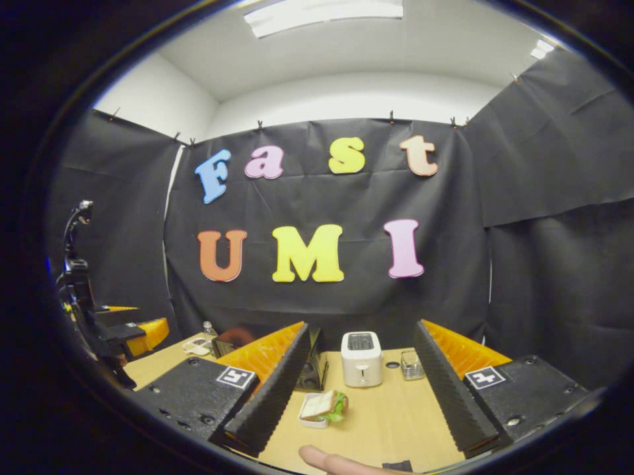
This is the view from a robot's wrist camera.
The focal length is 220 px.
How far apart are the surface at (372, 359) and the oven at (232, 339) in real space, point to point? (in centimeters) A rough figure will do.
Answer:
46
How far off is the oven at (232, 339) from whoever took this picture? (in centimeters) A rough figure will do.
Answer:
61
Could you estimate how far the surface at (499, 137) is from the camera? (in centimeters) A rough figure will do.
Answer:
62
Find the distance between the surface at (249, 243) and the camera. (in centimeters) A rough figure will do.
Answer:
109
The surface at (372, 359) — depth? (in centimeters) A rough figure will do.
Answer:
52
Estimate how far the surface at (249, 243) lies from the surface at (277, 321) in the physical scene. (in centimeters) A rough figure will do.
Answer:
48
